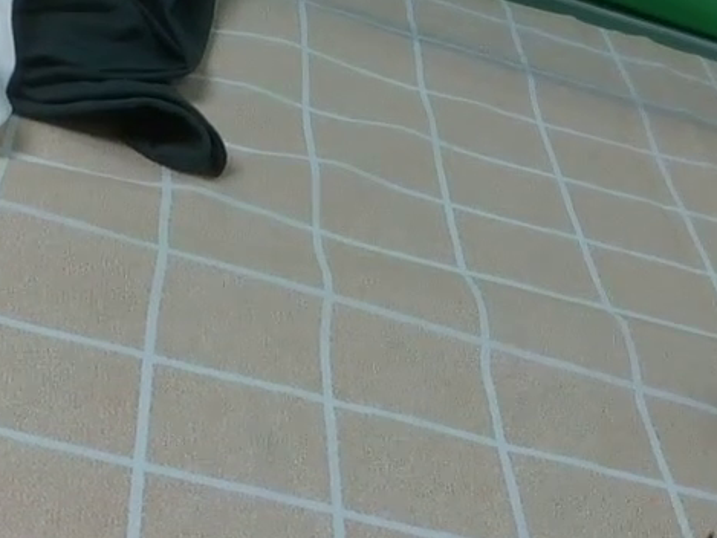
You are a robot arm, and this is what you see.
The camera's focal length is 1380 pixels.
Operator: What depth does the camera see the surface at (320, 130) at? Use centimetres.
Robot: about 48.6 centimetres
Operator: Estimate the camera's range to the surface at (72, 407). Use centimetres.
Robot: about 33.2 centimetres
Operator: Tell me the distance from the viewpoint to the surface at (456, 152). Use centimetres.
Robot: about 50.3 centimetres
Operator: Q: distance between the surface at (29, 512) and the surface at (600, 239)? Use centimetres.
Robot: about 24.6 centimetres
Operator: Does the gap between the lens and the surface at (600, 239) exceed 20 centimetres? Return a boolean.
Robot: true
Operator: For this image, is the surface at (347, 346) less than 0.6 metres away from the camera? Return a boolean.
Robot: true
